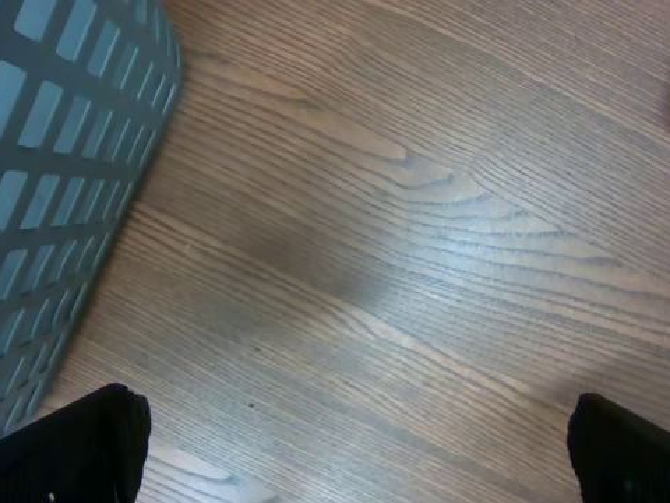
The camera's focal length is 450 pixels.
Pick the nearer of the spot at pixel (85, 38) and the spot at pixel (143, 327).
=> the spot at pixel (85, 38)
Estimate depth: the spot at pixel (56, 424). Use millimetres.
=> approximately 75 mm
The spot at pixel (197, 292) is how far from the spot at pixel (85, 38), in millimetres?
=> approximately 199 mm
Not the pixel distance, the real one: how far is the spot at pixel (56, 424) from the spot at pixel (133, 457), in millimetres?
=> approximately 28 mm
